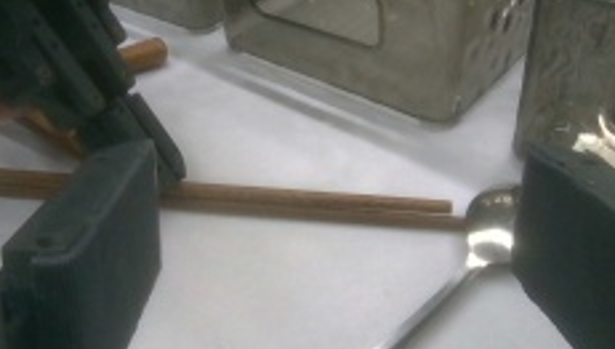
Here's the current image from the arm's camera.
The point at <456, 121> sits 10.6 in from the camera.
Looking through the camera, the point at <110, 211> is about 2.9 in away.
Of the two, the point at <355, 121> and the point at <19, 289>, the farther is the point at <355, 121>.
The camera sees the point at <51, 217> at a depth of 2.8 in.
From where the picture was taken, the point at <14, 35> is about 7.2 in away.
The point at <563, 131> sits 8.6 in from the camera.
